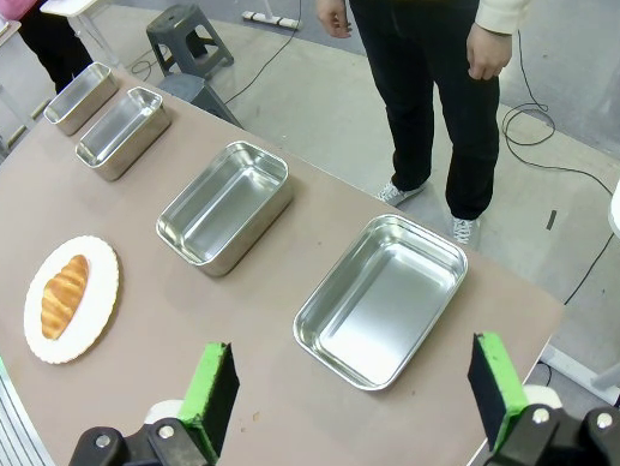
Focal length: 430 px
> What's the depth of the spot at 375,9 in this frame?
About 0.820 metres from the camera.
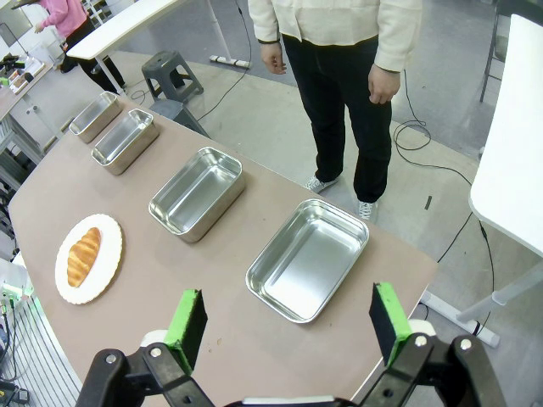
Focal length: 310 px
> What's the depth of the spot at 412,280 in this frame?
About 0.448 metres from the camera.
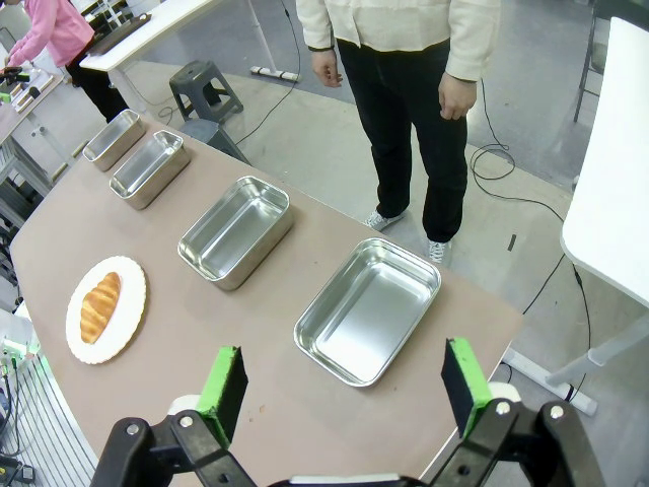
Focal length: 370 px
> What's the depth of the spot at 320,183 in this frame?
About 1.893 metres from the camera.
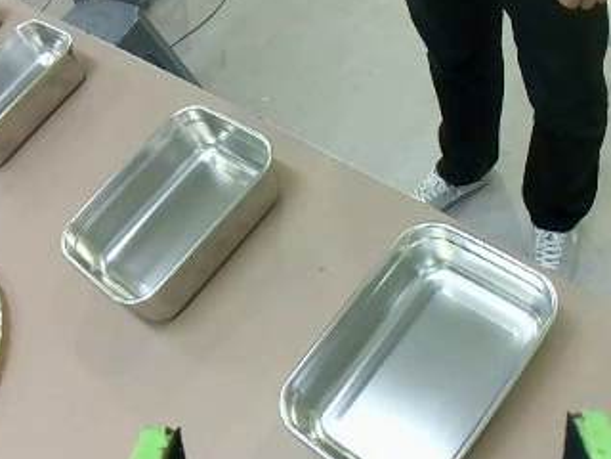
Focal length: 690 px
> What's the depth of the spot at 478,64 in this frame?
About 1.254 metres from the camera.
